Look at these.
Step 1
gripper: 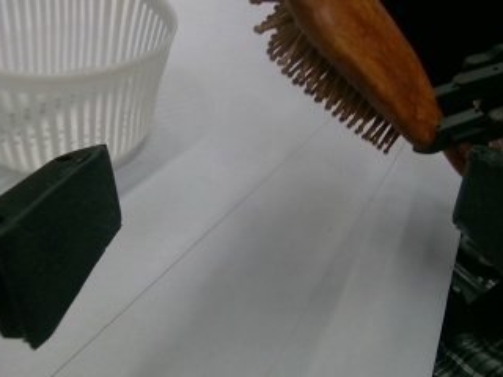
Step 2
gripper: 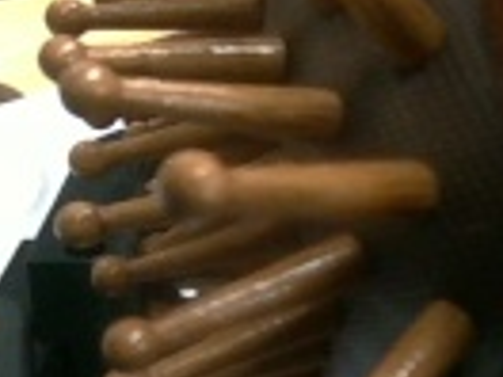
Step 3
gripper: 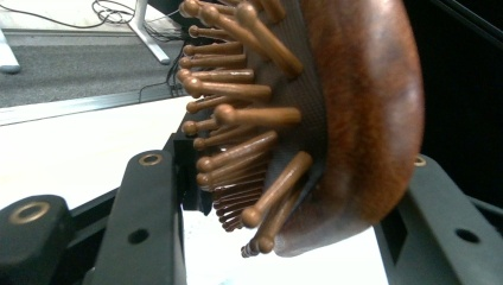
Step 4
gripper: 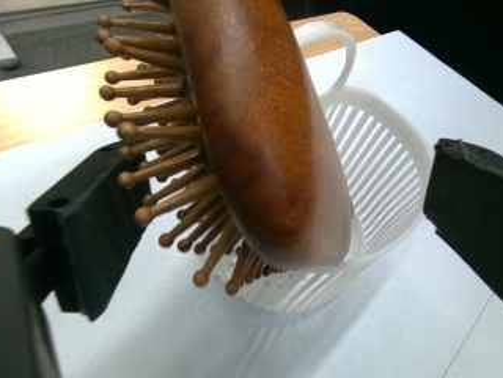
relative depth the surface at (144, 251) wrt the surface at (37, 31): -110.4 cm
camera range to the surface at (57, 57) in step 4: 127.0 cm
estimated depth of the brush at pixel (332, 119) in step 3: 5.7 cm
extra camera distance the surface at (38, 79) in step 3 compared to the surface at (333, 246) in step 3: 74.1 cm
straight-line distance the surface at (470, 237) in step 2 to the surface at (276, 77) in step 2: 3.1 cm
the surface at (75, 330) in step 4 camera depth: 18.9 cm
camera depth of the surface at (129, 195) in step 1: 24.9 cm
